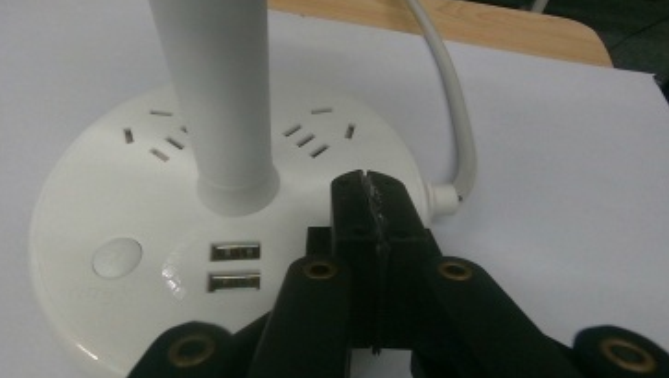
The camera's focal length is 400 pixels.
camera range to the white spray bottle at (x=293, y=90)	Not found.
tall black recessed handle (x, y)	No tall black recessed handle visible.
